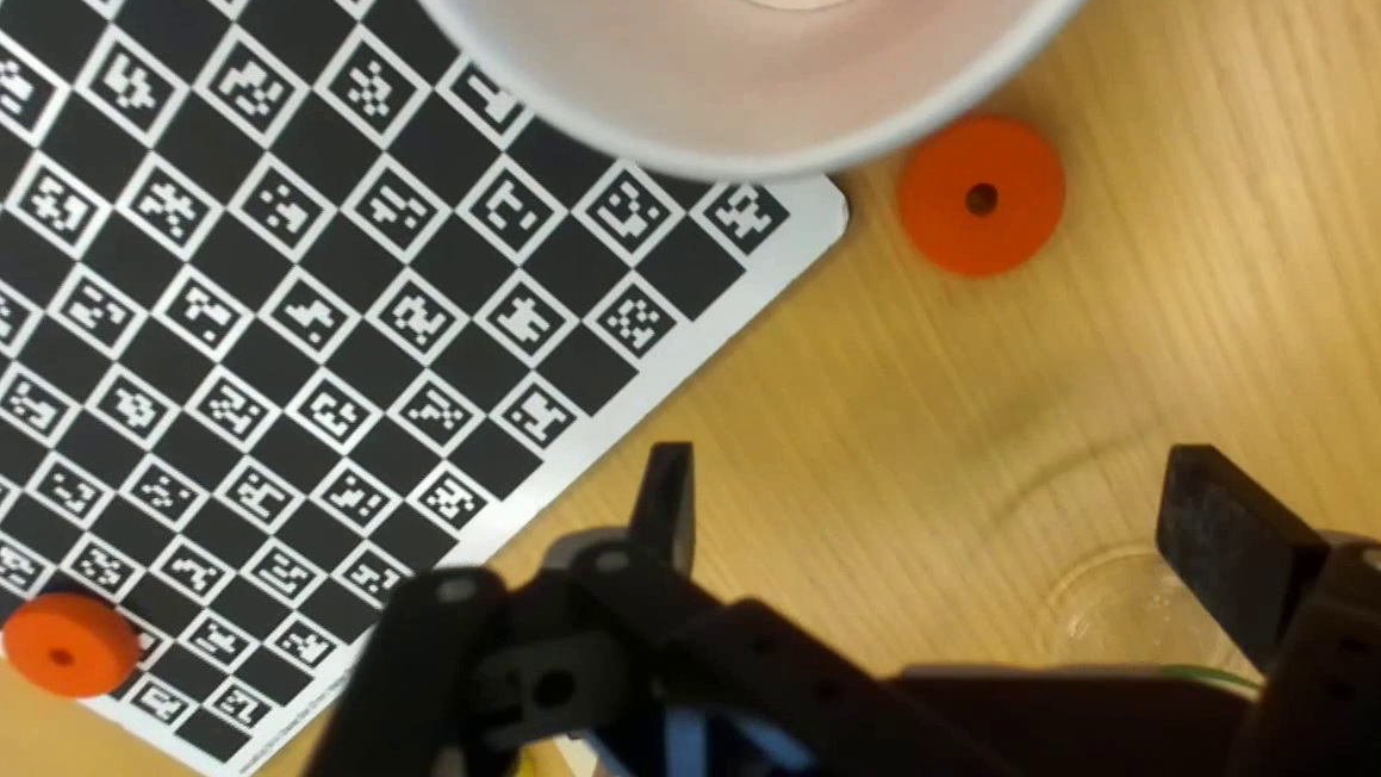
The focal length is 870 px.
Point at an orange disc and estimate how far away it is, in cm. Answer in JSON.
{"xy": [952, 205], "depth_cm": 19.8}
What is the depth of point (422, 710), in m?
0.087
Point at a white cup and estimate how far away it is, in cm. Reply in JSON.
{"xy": [763, 98], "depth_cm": 11.8}
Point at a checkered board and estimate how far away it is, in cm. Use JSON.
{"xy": [359, 312], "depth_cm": 22.3}
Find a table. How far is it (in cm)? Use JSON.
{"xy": [1347, 230], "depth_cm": 20.0}
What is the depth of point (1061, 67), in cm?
19.3
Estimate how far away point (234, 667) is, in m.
0.279
